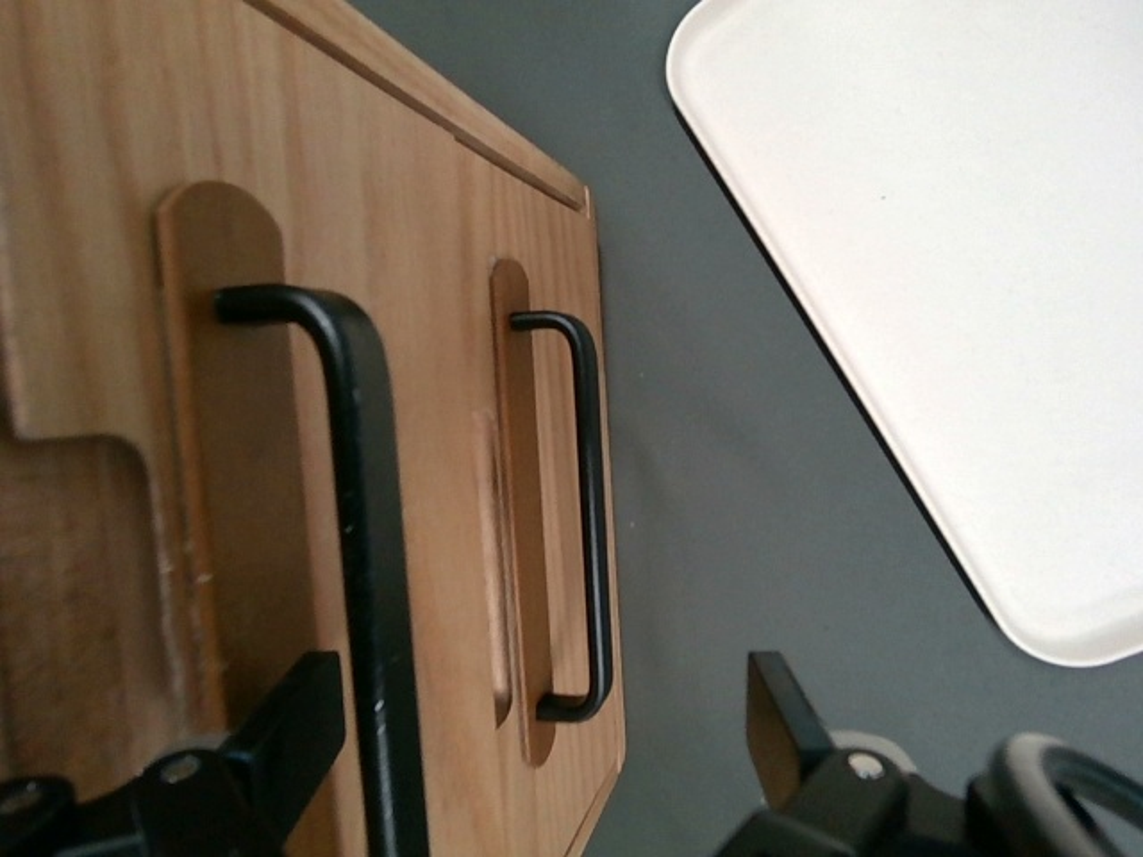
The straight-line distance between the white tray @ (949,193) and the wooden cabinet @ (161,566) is 14.3 in.
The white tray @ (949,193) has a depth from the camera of 13.3 in.
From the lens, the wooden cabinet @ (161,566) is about 4.8 in away.
